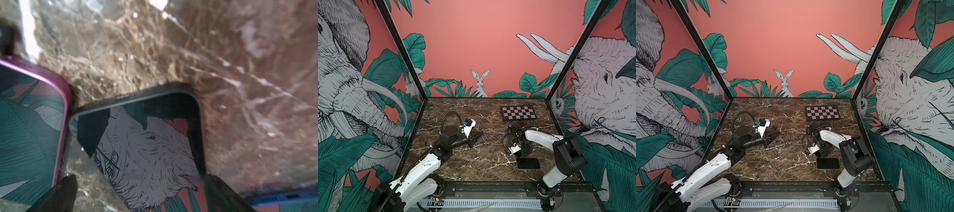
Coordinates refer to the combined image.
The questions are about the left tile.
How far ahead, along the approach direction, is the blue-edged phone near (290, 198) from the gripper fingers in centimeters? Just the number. 0.7
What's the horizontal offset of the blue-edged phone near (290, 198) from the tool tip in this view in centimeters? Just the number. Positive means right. 11.9
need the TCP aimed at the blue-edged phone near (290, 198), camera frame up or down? down
